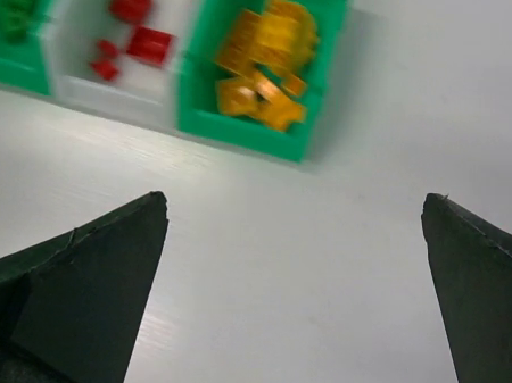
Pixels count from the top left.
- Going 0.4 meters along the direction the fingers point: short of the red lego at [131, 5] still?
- no
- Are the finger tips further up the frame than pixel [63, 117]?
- No.
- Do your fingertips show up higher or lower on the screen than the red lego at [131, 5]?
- In the photo, the fingertips appear lower than the red lego at [131, 5].
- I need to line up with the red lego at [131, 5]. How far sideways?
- 0.173 meters left or so.
